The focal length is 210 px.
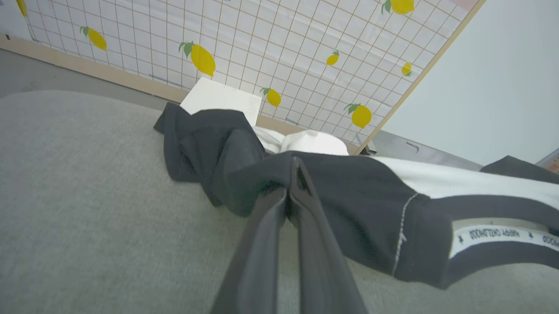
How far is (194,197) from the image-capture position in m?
0.201

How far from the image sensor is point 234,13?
603mm

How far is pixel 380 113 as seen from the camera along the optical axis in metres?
0.793

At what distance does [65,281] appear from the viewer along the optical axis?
0.427 feet

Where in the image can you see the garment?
[349, 205]

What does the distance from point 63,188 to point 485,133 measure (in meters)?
1.488

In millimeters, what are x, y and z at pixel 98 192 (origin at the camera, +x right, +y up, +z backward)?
(-153, -38, -178)

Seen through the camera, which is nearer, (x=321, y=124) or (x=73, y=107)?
(x=73, y=107)

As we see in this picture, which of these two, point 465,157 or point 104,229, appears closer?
point 104,229

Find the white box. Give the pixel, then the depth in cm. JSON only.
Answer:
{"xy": [220, 98], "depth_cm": 69.9}

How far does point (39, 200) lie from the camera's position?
0.521 feet

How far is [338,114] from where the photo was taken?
80.8 centimetres

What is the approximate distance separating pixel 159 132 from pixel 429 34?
753mm

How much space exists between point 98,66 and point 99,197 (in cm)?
80.0

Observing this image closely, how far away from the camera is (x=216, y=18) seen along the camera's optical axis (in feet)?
2.016

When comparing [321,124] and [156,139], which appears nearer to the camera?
[156,139]

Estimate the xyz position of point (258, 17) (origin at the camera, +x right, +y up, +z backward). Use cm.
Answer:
(-5.3, 37.2, -60.6)

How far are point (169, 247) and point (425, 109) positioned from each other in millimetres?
1123

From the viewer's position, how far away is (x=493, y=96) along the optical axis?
88.8 cm
